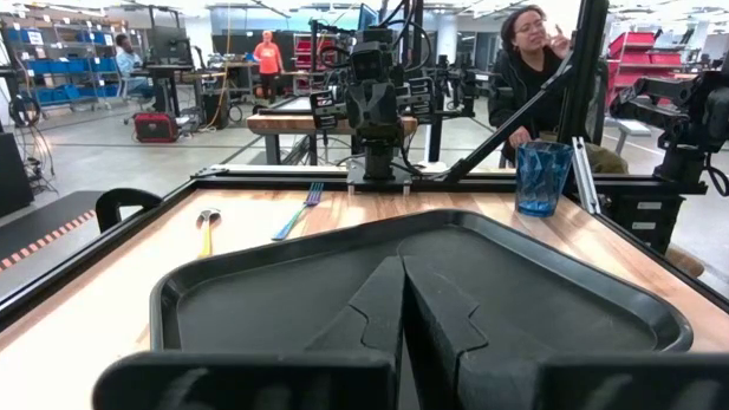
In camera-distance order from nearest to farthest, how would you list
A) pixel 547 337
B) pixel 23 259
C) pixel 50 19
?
1. pixel 547 337
2. pixel 23 259
3. pixel 50 19

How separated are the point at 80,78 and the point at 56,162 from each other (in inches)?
73.91

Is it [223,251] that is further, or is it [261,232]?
[261,232]

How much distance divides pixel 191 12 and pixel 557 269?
575.1cm

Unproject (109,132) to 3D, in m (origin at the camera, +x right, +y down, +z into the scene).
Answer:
(-3.383, -0.955, 5.082)

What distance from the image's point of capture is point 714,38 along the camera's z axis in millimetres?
4603

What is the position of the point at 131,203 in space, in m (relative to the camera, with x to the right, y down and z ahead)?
(-0.375, -0.002, 0.618)

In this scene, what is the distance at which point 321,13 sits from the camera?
16.218 ft

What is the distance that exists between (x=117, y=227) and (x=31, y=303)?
0.174 meters

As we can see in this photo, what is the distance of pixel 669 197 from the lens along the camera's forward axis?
0.771 metres

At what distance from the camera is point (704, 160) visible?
0.730m

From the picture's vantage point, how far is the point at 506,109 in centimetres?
160.3

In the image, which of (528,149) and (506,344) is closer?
(506,344)

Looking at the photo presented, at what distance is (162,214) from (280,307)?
0.360 m

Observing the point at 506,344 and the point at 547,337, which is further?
the point at 547,337

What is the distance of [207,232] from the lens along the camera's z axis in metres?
0.573

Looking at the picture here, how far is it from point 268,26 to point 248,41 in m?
0.336

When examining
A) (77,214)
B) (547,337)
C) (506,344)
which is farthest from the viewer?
(77,214)

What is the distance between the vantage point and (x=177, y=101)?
16.828 ft

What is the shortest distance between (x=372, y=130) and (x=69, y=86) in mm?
6069

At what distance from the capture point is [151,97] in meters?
5.254

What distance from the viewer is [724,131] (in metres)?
0.613

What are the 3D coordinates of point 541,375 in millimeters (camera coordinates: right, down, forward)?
(19, 18, 40)
